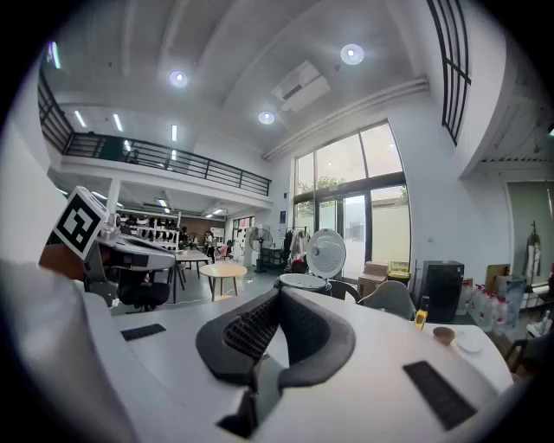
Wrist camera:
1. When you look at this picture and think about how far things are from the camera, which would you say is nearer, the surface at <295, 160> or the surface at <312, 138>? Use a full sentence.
In this photo, of the surface at <295, 160> and the surface at <312, 138>, the one closer to the camera is the surface at <312, 138>.
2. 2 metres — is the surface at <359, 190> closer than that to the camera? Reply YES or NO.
NO
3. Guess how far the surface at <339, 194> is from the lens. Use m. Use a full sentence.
From where the picture was taken, the surface at <339, 194> is about 4.4 metres away.
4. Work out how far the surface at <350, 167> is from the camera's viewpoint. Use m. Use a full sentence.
Along the camera's viewing axis, the surface at <350, 167> is 4.2 metres out.
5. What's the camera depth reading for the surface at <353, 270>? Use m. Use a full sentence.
Relative to the camera, the surface at <353, 270> sits at a depth of 3.8 metres.
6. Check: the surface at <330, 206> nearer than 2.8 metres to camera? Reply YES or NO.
NO
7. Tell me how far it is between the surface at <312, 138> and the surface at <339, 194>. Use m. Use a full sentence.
A string stretched from the surface at <312, 138> to the surface at <339, 194> would measure 3.0 metres.
